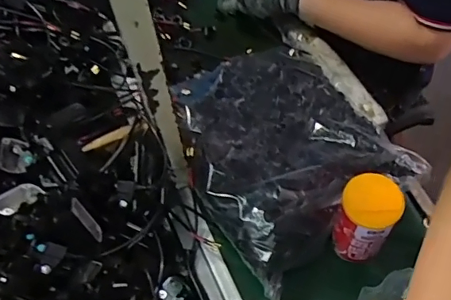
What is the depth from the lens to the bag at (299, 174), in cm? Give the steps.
Edges: (173, 87), (316, 255)
True size across the line of sight ≈ 29.3 cm
Apparent size = √((316 - 173)² + (255 - 87)²) = 221 px
Focal length ≈ 470 px
Depth = focal length · true size / apparent size = 470 · 29.3 / 221 = 62.3 cm
